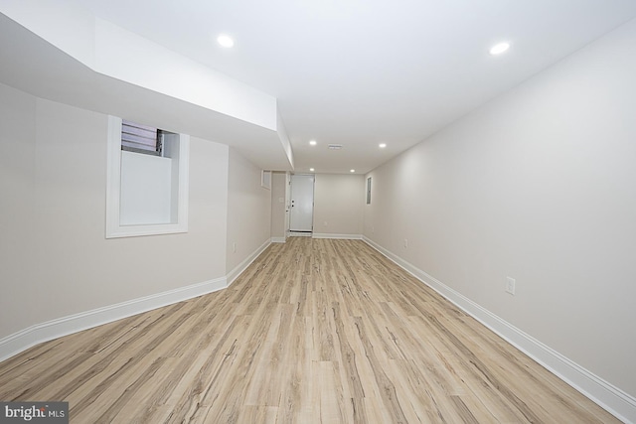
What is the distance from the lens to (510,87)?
212 cm

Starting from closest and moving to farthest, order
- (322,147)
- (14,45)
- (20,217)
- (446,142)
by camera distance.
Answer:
(14,45), (20,217), (446,142), (322,147)

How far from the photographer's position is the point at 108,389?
141 centimetres

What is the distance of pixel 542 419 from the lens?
1.29m

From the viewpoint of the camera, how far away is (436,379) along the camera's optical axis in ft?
5.11

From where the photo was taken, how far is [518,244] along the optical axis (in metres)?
2.03

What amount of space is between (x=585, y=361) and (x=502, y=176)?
1477mm

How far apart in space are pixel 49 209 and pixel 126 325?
1.16 meters

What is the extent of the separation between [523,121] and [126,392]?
3.47 meters

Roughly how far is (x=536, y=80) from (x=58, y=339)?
439cm

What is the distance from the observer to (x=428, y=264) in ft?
11.5

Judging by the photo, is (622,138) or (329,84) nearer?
(622,138)

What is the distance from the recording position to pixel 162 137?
8.83ft

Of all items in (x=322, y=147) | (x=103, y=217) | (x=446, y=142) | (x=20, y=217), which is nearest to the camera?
(x=20, y=217)

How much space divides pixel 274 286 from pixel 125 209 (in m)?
1.95

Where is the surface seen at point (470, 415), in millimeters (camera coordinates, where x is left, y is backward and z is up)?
(-838, -1295, -1120)

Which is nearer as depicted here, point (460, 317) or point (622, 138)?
point (622, 138)

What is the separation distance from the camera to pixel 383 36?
1523mm

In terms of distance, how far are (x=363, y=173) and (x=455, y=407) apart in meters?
7.00

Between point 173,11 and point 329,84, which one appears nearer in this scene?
point 173,11

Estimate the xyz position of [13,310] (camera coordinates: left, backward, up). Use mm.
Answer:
(2207, -1707, -713)

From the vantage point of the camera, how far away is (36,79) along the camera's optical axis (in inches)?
60.7

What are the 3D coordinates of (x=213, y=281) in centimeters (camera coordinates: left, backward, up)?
(135, -304, -90)
